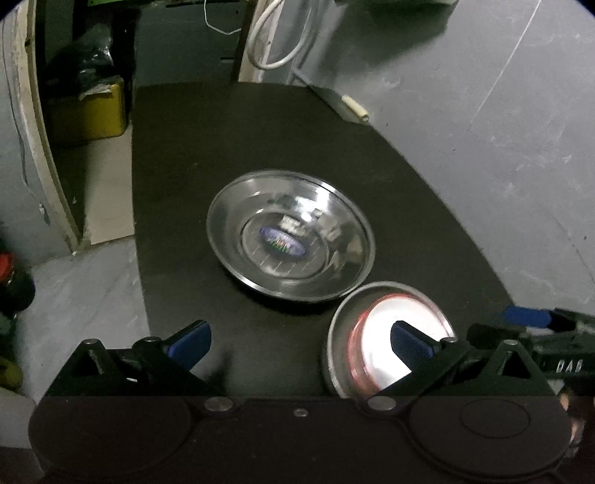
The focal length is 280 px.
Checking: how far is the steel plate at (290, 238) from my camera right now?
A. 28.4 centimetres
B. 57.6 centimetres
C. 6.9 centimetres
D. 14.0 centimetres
A
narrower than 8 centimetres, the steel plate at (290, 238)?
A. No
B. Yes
A
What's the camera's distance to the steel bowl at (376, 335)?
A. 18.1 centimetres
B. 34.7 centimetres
A
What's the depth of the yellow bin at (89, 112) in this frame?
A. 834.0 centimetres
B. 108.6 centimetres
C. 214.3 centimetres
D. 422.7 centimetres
B
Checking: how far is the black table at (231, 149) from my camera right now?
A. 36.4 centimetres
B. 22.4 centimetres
A
